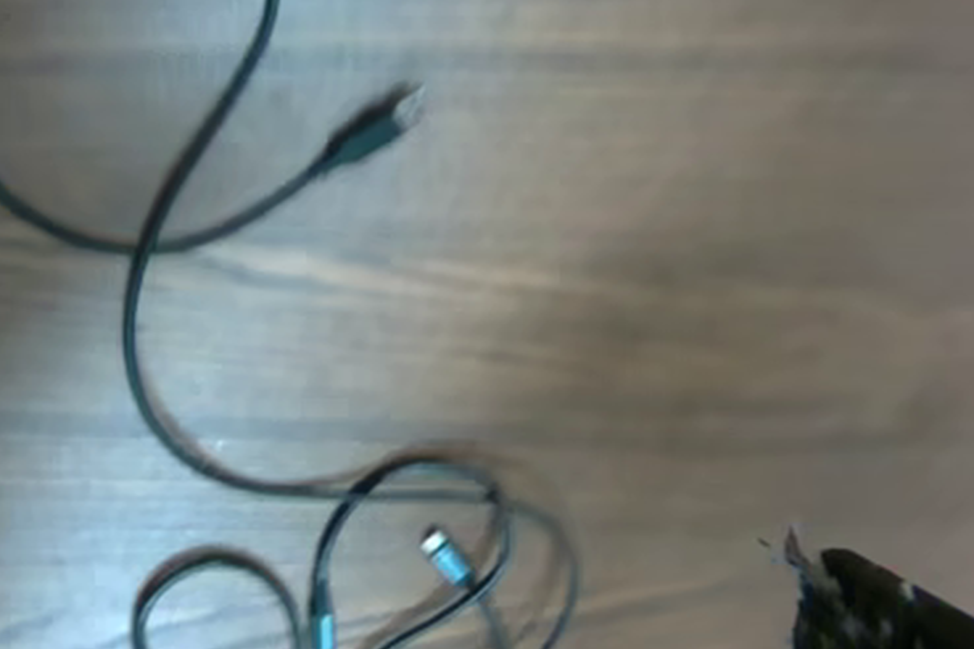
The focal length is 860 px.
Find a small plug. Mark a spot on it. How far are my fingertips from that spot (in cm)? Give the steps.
Where the fingertips would meet: at (384, 584), depth ≈ 9.5 cm
Small plug: at (381, 122), depth ≈ 33.1 cm
Ahead = object depth - fingertip depth = 33.1 - 9.5 = 23.6 cm
Right of the fingertips ≈ -0.4 cm
Down from the fingertips ≈ -9.5 cm
Total distance = sqrt(ahead^2 + right^2 + down^2) = sqrt(23.6^2 + (-0.4)^2 + (-9.5)^2) = 25.4 cm
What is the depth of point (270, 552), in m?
0.373
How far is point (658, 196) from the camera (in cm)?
37.5
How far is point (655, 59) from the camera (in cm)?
35.5
